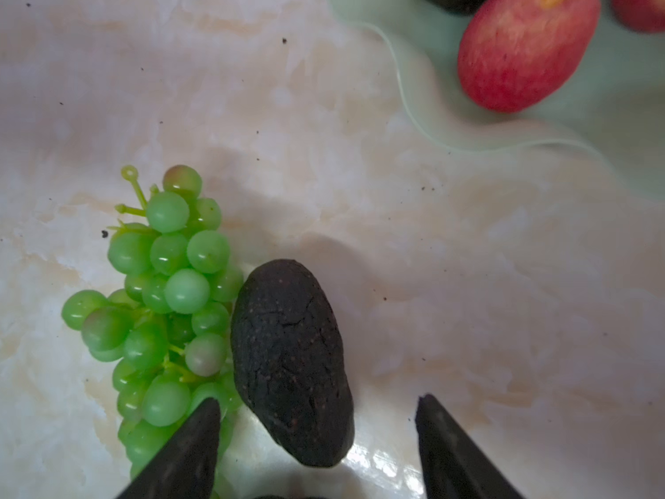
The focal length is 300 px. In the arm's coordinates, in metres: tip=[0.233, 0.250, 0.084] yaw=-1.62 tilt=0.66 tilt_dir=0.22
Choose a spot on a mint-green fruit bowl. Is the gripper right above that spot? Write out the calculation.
Mint-green fruit bowl: pixel (647, 106)
Spot straight below the gripper: (327, 382)
Gap right in the picture ~ 0.158 m
Gap up in the picture ~ 0.120 m
Picture right, in the arm's axes = (cos(yaw), sin(yaw)) = (cos(-1.62), sin(-1.62)) = (-0.049, -0.999)
Picture up, in the arm's axes = (-sin(yaw), cos(yaw)) = (0.999, -0.049)
Move = gap right * picture right + gap up * picture up = 0.158 * (-0.049, -0.999) + 0.120 * (0.999, -0.049) = (0.112, -0.164) m
New position = tip + move = (0.233, 0.250) + (0.112, -0.164) = (0.345, 0.086) m
Distance to move = sqrt(0.112**2 + (-0.164)**2) = 0.199 m
Lined up (within 0.02 m)? 0.199 >= 0.02, so no
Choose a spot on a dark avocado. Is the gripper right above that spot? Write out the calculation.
Dark avocado: pixel (290, 377)
Spot straight below the gripper: (327, 382)
Gap right in the picture ~ -0.014 m
Gap up in the picture ~ 0.002 m
Picture right, in the arm's axes = (cos(yaw), sin(yaw)) = (cos(-1.62), sin(-1.62)) = (-0.049, -0.999)
Picture up, in the arm's axes = (-sin(yaw), cos(yaw)) = (0.999, -0.049)
Move = gap right * picture right + gap up * picture up = -0.014 * (-0.049, -0.999) + 0.002 * (0.999, -0.049) = (0.003, 0.014) m
New position = tip + move = (0.233, 0.250) + (0.003, 0.014) = (0.236, 0.264) m
Distance to move = sqrt(0.003**2 + 0.014**2) = 0.014 m
Lined up (within 0.02 m)? 0.014 < 0.02, so yes
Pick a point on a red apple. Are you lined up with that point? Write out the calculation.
Red apple: pixel (532, 27)
Spot straight below the gripper: (327, 382)
Gap right in the picture ~ 0.090 m
Gap up in the picture ~ 0.138 m
Picture right, in the arm's axes = (cos(yaw), sin(yaw)) = (cos(-1.62), sin(-1.62)) = (-0.049, -0.999)
Picture up, in the arm's axes = (-sin(yaw), cos(yaw)) = (0.999, -0.049)
Move = gap right * picture right + gap up * picture up = 0.090 * (-0.049, -0.999) + 0.138 * (0.999, -0.049) = (0.133, -0.097) m
New position = tip + move = (0.233, 0.250) + (0.133, -0.097) = (0.366, 0.153) m
Distance to move = sqrt(0.133**2 + (-0.097)**2) = 0.165 m
Lined up (within 0.02 m)? 0.165 >= 0.02, so no
